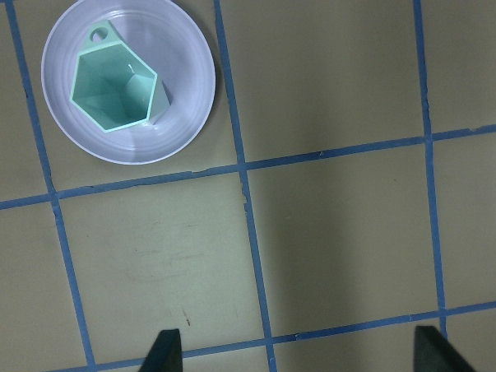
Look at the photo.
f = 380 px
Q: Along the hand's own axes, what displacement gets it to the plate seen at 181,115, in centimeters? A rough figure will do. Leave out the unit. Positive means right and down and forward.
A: -12, -12, 33
